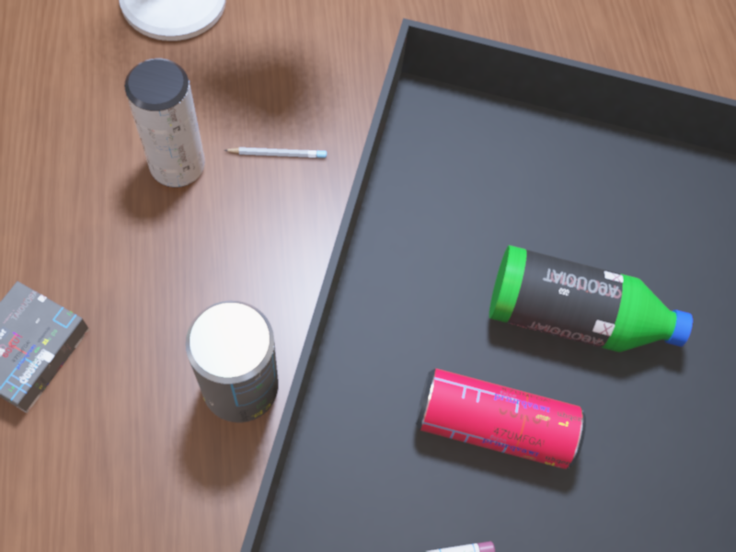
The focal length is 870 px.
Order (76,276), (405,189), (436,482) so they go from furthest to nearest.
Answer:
1. (405,189)
2. (76,276)
3. (436,482)

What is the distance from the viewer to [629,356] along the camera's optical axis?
2.601 ft

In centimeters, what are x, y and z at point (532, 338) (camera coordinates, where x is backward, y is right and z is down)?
(-79.4, 14.9, 5.6)

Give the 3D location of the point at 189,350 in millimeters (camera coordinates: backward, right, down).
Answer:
(-646, -132, 55)

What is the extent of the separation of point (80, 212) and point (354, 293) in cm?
26.9

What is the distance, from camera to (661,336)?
0.760 m

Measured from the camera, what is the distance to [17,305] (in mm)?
748

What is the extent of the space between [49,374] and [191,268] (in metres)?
0.155

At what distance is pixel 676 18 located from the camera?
96.2 cm

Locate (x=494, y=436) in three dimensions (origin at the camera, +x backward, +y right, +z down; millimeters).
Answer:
(-711, 103, 131)

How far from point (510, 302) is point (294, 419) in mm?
207

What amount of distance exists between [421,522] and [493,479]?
0.071 m

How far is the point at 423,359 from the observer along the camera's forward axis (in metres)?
0.779

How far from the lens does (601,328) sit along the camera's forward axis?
0.745m

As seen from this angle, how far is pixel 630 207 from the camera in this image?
33.73 inches

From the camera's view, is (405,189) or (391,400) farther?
(405,189)

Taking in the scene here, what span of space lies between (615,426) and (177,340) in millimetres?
394

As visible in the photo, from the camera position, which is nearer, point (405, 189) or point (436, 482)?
point (436, 482)

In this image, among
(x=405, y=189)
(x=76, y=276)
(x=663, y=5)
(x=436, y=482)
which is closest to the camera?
(x=436, y=482)

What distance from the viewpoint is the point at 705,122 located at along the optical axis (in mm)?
858

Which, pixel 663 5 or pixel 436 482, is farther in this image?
pixel 663 5

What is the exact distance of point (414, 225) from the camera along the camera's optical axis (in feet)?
2.734

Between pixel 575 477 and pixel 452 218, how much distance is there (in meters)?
0.264
